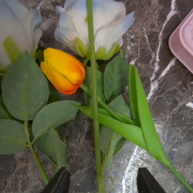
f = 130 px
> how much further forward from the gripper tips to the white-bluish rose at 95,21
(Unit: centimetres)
7.3 cm
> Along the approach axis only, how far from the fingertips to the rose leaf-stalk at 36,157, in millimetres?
32 mm
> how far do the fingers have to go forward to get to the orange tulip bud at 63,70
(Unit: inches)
2.1 in
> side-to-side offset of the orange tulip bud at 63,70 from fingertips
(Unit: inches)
1.4 in to the left
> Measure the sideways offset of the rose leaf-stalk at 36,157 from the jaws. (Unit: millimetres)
69 mm to the left
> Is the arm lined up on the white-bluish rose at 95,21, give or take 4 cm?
no
